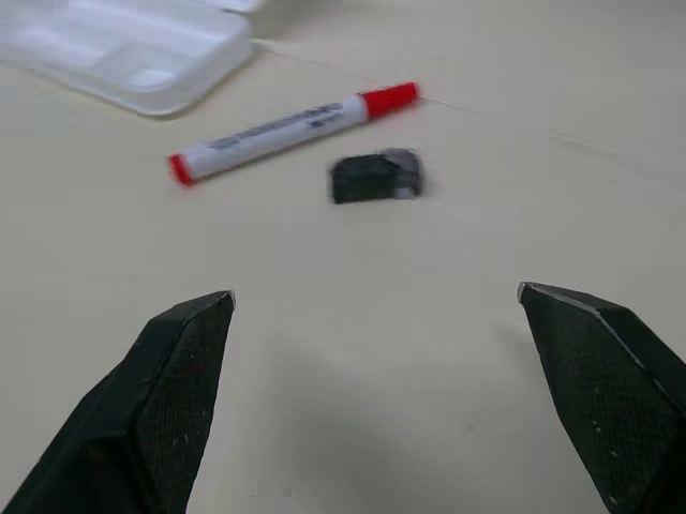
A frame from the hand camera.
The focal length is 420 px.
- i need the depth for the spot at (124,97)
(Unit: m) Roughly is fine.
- Close to 0.25 meters.
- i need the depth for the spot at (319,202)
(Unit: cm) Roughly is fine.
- 19 centimeters.
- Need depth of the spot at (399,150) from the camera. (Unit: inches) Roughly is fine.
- About 7 inches from the camera.
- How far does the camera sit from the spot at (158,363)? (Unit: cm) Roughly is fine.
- Roughly 6 centimeters from the viewpoint.
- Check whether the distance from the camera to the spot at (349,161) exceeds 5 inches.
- Yep.
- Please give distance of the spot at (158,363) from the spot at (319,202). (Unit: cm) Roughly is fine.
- Looks like 13 centimeters.
